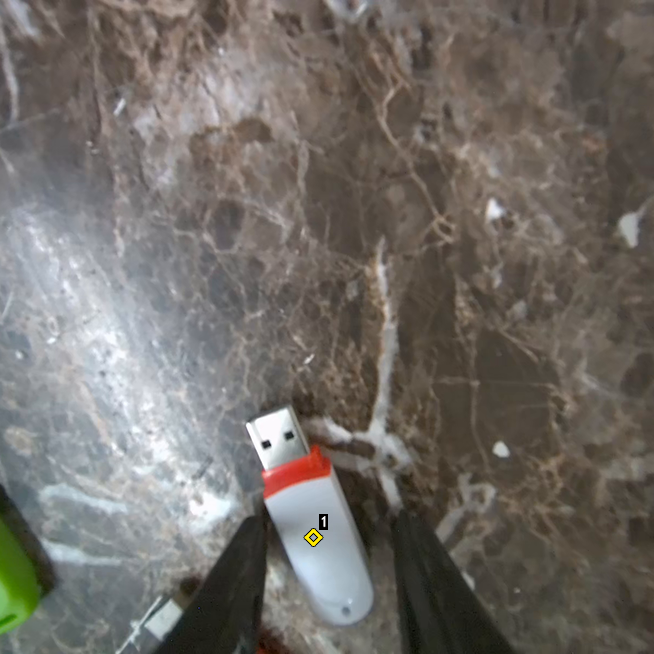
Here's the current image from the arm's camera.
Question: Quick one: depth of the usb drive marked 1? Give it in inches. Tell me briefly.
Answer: Close to 4 in.

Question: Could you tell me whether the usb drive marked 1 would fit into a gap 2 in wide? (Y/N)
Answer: Y

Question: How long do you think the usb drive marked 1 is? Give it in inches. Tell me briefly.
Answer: Around 2 in, longest side.

